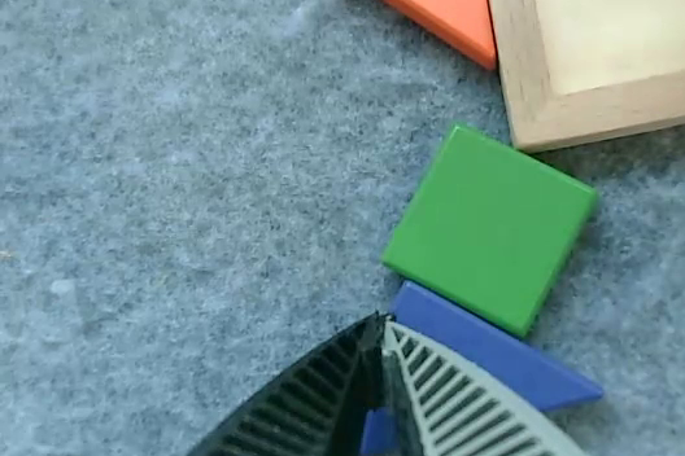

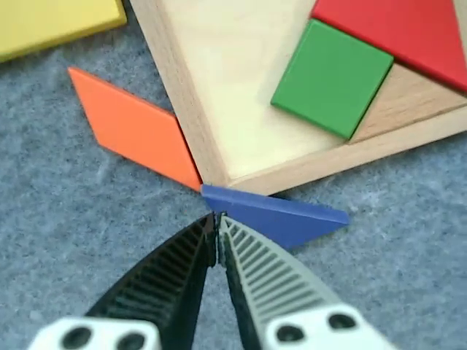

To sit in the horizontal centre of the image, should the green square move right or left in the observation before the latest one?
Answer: Left
